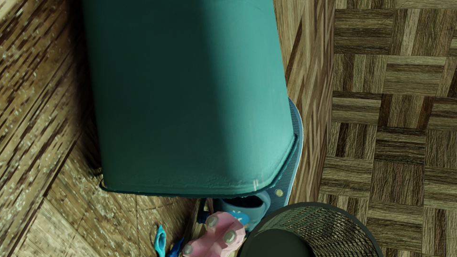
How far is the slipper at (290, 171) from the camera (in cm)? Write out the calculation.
Opposite edges: (292, 101), (264, 217)
Physical size across the view ≈ 23.5 cm
Size in the image = sqrt((292 - 264)^2 + (217 - 101)^2) = 119 px
Focal length ≈ 440 px
Distance from the camera = focal length * physical size / size in the image = 440 * 23.5 / 119 = 86.9 cm
